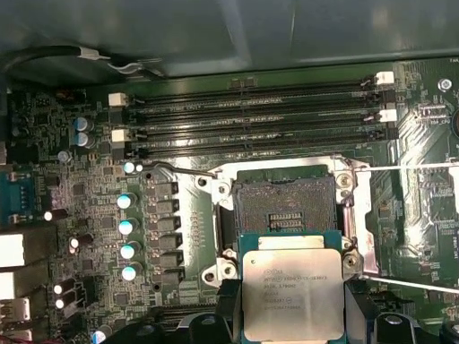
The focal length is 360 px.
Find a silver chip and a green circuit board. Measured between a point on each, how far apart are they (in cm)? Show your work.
Silver chip: pixel (293, 291), depth ≈ 15.1 cm
Green circuit board: pixel (207, 122), depth ≈ 20.9 cm
Difference in the image plane ≈ 9.1 cm
Depth difference = 20.9 - 15.1 = 5.8 cm
Straight-line distance = sqrt(difference in the image plane^2 + depth difference^2) = sqrt(9.1^2 + 5.8^2) = 10.8 cm
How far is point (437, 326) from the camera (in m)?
0.206
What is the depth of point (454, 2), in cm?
13.8
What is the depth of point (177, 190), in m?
0.209
